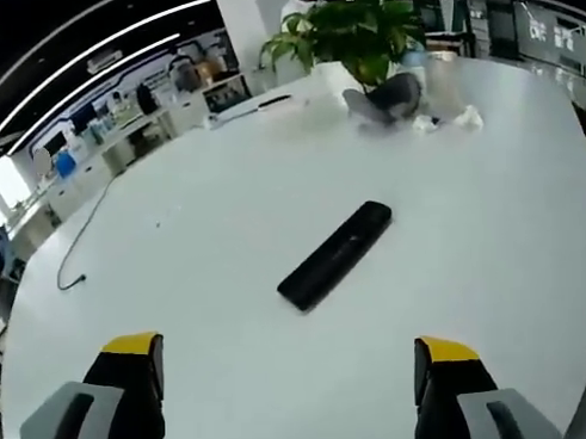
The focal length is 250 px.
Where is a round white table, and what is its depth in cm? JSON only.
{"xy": [494, 252], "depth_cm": 19.3}
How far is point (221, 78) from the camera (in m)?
2.53
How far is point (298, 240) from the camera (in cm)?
29.0
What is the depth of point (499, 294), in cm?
16.1
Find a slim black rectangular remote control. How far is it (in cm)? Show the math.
Location: (335, 254)
Edges: (324, 241), (351, 268)
Size in the image = sqrt((351 - 324)^2 + (268 - 241)^2) = 38 px
Real size ≈ 4.0 cm
Distance = focal length * real size / size in the image = 250 * 4.0 / 38 = 26.3 cm
